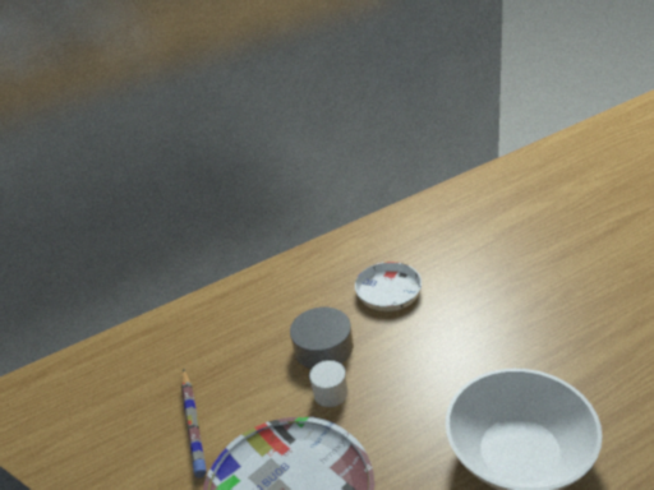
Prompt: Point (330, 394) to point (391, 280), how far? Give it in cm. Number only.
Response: 17.8

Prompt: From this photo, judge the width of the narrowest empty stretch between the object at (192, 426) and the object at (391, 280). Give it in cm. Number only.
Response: 19.1

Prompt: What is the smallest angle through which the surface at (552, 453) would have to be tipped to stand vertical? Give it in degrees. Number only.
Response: 90

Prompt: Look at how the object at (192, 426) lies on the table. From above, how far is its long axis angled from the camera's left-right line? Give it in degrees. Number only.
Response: 74

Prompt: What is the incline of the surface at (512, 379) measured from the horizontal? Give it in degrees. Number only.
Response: 67

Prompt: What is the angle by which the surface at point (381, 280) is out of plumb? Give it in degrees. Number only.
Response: 89

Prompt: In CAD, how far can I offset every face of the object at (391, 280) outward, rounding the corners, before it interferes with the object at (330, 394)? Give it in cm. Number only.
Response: 9.6

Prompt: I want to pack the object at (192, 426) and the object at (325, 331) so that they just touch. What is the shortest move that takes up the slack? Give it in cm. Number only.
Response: 10.2

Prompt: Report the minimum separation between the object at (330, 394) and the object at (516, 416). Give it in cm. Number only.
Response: 10.0

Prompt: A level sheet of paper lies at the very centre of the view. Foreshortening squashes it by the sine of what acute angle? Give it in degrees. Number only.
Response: 37

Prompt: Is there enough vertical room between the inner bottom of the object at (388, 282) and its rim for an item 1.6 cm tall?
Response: No.

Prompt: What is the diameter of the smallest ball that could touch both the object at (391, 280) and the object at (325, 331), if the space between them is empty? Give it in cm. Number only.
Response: 3.7

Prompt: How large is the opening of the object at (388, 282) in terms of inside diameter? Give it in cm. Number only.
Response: 6.8

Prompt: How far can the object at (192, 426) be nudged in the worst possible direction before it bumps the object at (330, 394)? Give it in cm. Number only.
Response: 10.7

